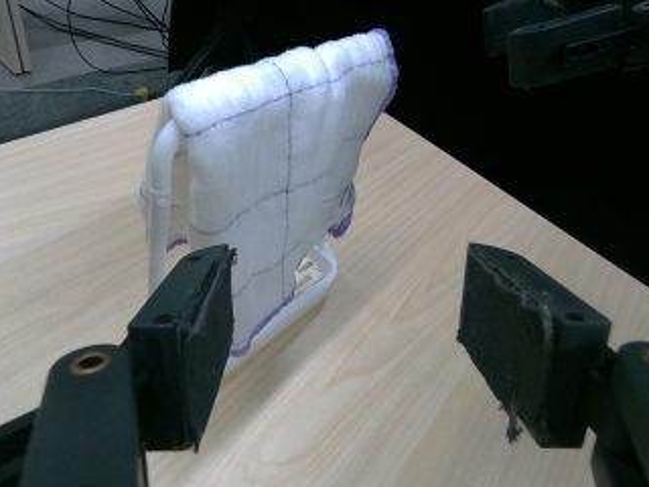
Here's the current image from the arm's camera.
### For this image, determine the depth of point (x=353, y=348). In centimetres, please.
33.3

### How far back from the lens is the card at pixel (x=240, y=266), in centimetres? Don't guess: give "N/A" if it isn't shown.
N/A

